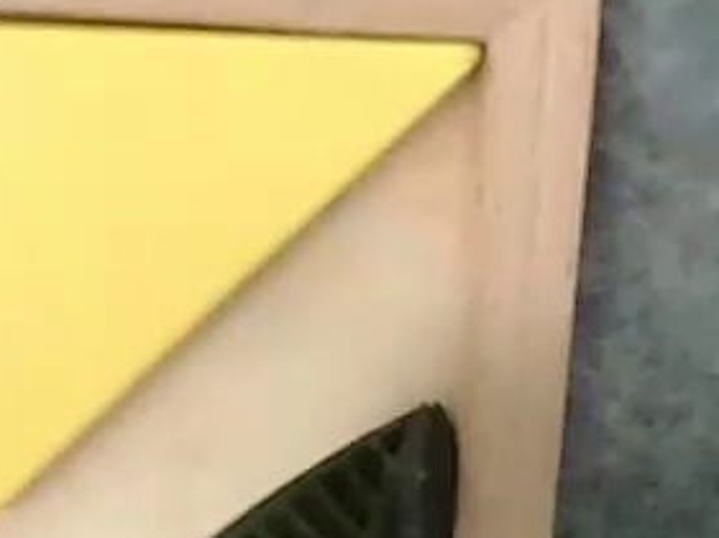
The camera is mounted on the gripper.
Input: Find the distance between the surface at (218, 34) and the surface at (704, 229). (in centimeters) Digits only.
Output: 5.1
Input: Quick check: how far is the tray located at (528, 293) from the surface at (656, 198)? (in centimeters) Digits only.
Output: 1.8
Input: What distance separates the surface at (464, 457) from the surface at (213, 521)? (in centimeters) Digits only.
Output: 2.7
Input: Report the point-to-point distance between the surface at (548, 505) and the surface at (402, 185). (in centimeters) Digits only.
Output: 3.5
Input: Report the depth value at the tray located at (528, 293). (in centimeters) Digits only.
Output: 10.7
Input: Say the depth of the surface at (218, 34). (in centimeters) Digits only.
Output: 10.0
Input: Say the depth of the surface at (704, 229). (in centimeters) Digits only.
Output: 11.3
